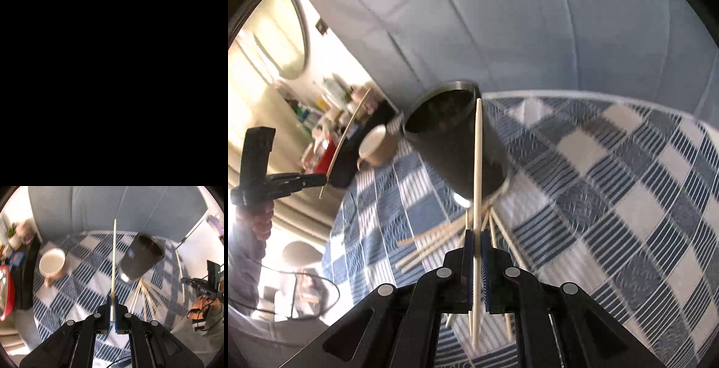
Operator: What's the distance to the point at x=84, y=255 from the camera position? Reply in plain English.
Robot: The point at x=84, y=255 appears at a camera distance of 340 millimeters.
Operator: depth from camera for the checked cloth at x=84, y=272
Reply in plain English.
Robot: The z-distance from the camera to the checked cloth at x=84, y=272 is 309 millimeters.
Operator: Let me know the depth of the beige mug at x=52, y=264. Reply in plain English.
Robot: In camera coordinates, the beige mug at x=52, y=264 has a depth of 226 millimeters.
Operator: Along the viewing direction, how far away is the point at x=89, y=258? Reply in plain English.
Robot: The depth of the point at x=89, y=258 is 339 millimeters.
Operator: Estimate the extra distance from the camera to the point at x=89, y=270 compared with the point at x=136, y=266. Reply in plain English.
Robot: Depth-wise, the point at x=89, y=270 exceeds the point at x=136, y=266 by 83 millimeters.
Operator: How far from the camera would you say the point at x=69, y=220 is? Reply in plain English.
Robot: From the viewpoint of this photo, the point at x=69, y=220 is 286 millimeters away.
